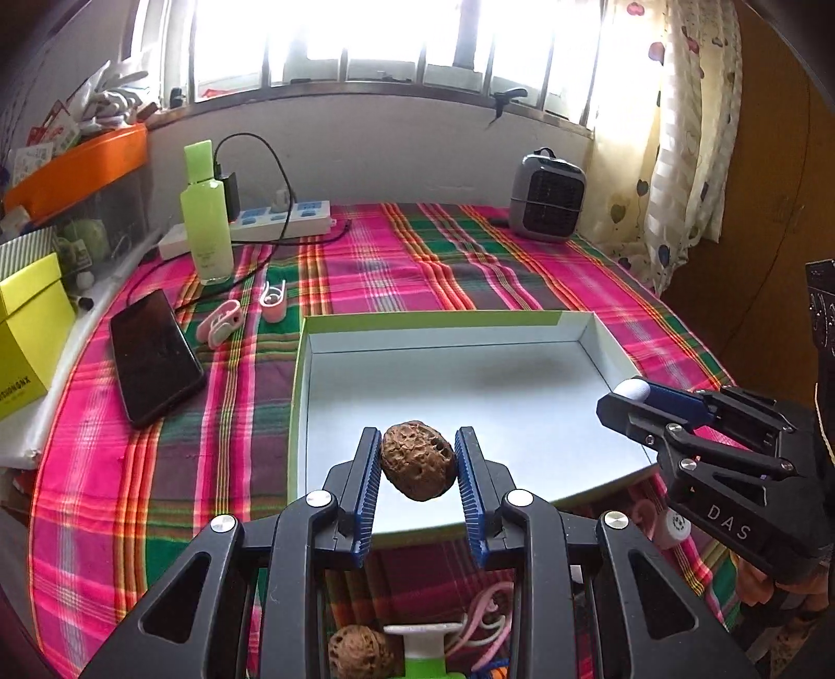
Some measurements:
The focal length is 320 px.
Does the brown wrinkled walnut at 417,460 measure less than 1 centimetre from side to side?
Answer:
Nope
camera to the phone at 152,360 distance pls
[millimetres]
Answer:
About 196 millimetres.
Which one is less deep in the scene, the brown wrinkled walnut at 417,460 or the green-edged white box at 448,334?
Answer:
The brown wrinkled walnut is the nearer one.
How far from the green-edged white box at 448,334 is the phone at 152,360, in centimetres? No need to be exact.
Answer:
About 24 centimetres, straight-line.
